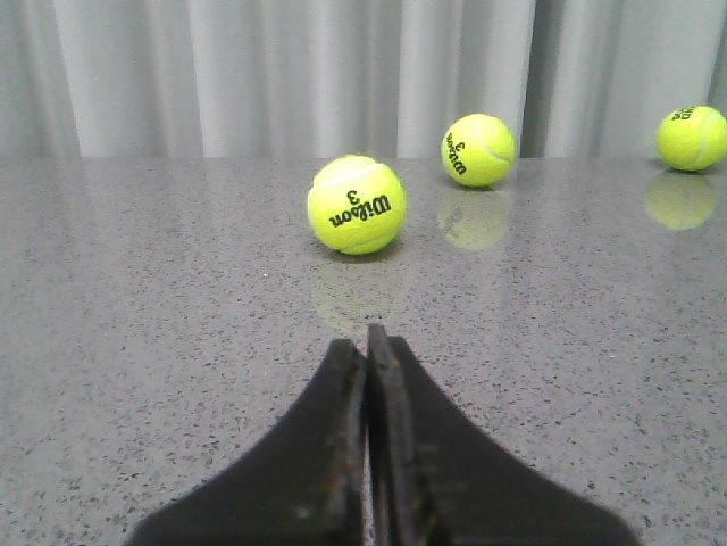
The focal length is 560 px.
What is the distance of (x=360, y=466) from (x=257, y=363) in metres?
0.205

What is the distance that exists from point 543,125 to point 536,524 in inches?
25.35

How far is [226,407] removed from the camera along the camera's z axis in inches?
9.34

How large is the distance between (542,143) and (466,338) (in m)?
0.430

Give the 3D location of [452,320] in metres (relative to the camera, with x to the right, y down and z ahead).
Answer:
(0.048, 0.038, 0.303)

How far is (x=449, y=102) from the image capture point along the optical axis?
628 mm

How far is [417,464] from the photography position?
6.7cm

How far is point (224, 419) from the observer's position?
23.1 centimetres

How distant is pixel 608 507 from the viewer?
19.1 centimetres

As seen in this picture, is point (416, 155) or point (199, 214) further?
point (416, 155)

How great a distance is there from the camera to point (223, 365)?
26.5cm

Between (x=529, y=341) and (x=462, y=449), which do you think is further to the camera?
(x=529, y=341)

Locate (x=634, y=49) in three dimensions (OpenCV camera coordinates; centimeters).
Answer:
(29.5, -21.9, 61.7)

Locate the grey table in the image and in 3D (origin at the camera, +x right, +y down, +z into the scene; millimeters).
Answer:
(136, 341), at (-115, 46, 285)

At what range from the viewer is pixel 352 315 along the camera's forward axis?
307mm

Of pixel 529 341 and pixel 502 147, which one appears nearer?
pixel 529 341

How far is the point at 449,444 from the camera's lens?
0.236 feet
